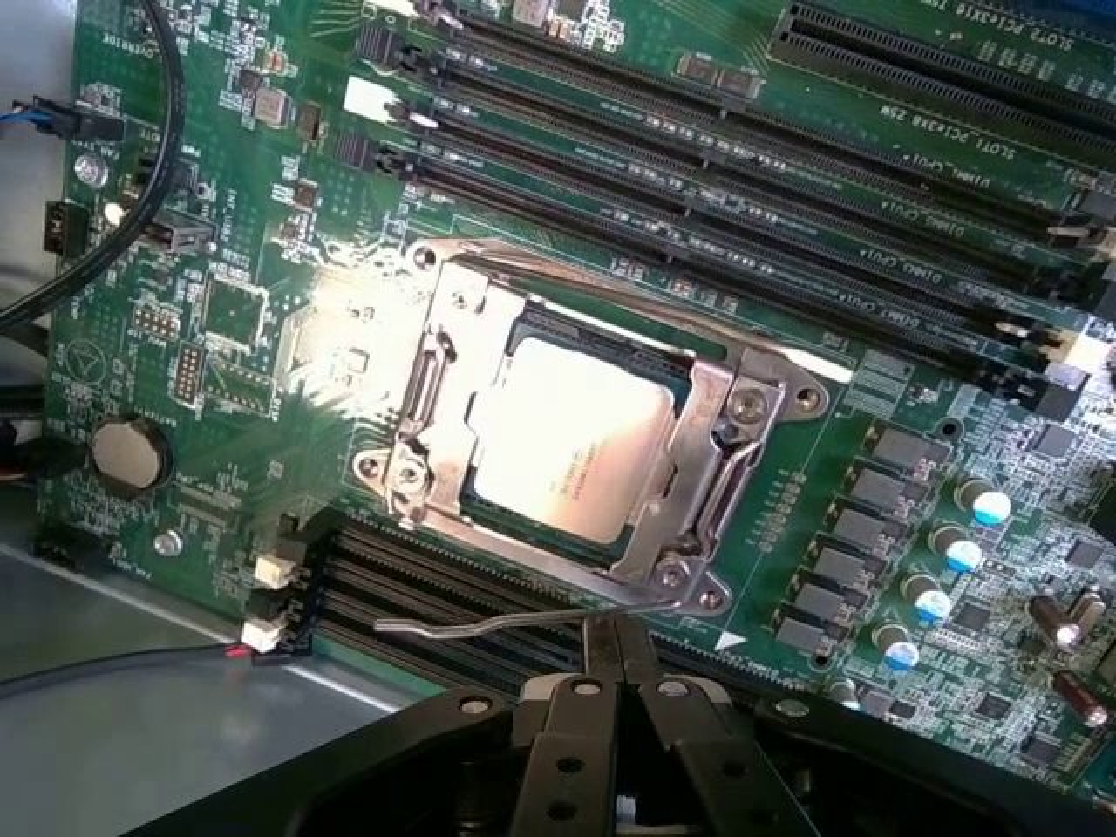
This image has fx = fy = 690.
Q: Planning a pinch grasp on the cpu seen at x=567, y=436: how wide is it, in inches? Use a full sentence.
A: The real width of the cpu seen at x=567, y=436 is roughly 1.7in.
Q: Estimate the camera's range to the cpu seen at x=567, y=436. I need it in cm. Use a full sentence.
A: The distance between the lens and the cpu seen at x=567, y=436 is 15.9cm.
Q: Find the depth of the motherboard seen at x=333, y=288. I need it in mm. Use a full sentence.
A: The motherboard seen at x=333, y=288 has a depth from the camera of 167mm.
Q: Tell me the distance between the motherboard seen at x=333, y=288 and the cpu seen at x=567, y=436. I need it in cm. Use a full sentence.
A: The 3D distance between the motherboard seen at x=333, y=288 and the cpu seen at x=567, y=436 comes to 6.8cm.
